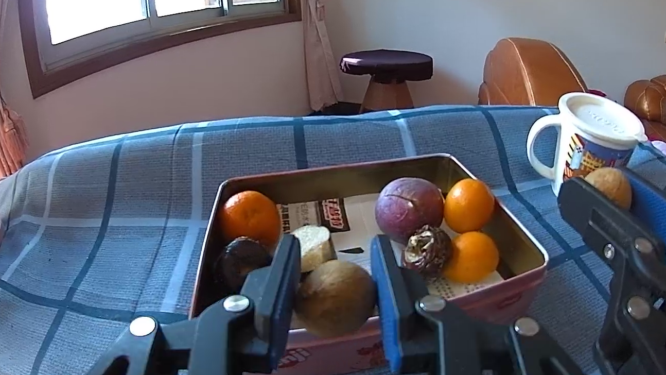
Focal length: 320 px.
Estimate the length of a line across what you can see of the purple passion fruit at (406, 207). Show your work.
Actual span ≈ 5.2 cm
Endpoints: (376, 223), (440, 191)
Span in pixels = √((440 - 376)² + (223 - 191)²) = 72 px
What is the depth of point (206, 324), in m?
0.069
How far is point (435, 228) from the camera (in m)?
0.195
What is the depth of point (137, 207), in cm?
26.5
